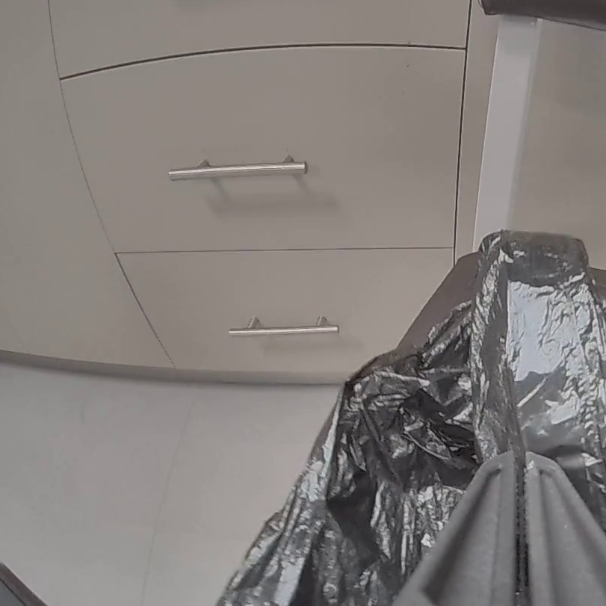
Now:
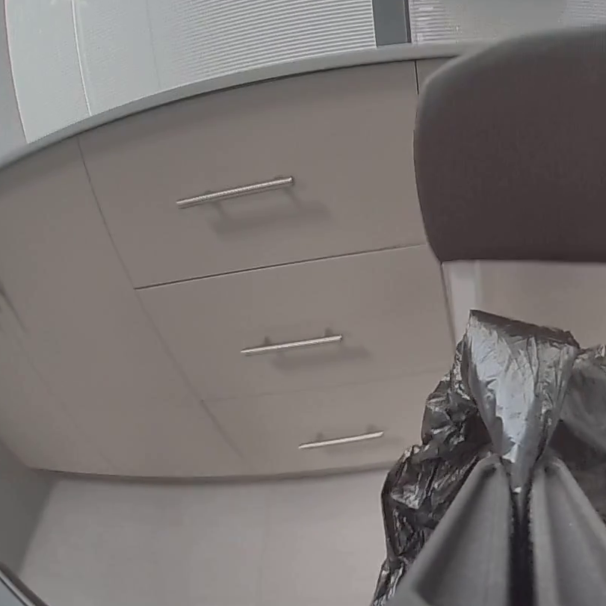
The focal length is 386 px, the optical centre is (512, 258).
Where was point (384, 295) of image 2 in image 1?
[376, 117]
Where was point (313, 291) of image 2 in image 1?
[280, 94]
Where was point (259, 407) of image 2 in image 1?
[185, 270]
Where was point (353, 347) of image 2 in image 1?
[319, 191]
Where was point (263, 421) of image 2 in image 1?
[188, 291]
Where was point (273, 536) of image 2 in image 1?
[187, 450]
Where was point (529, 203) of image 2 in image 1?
out of view
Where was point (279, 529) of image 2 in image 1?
[195, 441]
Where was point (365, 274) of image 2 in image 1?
[357, 79]
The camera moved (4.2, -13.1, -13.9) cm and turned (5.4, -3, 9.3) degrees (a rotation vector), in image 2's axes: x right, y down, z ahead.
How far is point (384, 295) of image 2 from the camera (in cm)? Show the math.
In image 1: (376, 117)
Lens distortion: too large to triangulate
Estimated depth: about 50.5 cm
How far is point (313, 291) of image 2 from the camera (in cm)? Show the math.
In image 1: (280, 94)
Lens distortion: too large to triangulate
Estimated depth: about 47.7 cm
